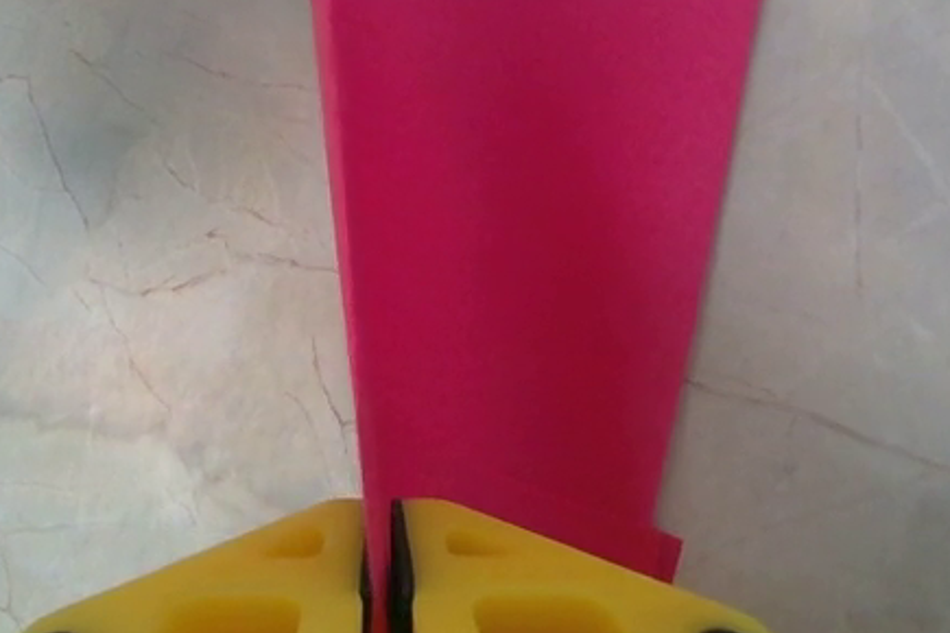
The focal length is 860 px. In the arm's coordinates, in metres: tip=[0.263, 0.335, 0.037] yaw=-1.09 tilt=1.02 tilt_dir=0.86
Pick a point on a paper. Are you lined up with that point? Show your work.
Paper: pixel (536, 36)
Going straight down, the gripper lands at: (490, 558)
Error right in the picture ≈ 0.016 m
Error up in the picture ≈ 0.075 m
Picture right, in the arm's axes = (cos(yaw), sin(yaw)) = (cos(-1.09), sin(-1.09)) = (0.462, -0.887)
Picture up, in the arm's axes = (-sin(yaw), cos(yaw)) = (0.887, 0.462)
Move = error right * picture right + error up * picture up = 0.016 * (0.462, -0.887) + 0.075 * (0.887, 0.462) = (0.074, 0.020) m
New position = tip + move = (0.263, 0.335) + (0.074, 0.020) = (0.337, 0.355) m
Distance to move = sqrt(0.074^2 + 0.020^2) = 0.077 m
Lined up (within 0.02 m)? 0.077 >= 0.02, so no
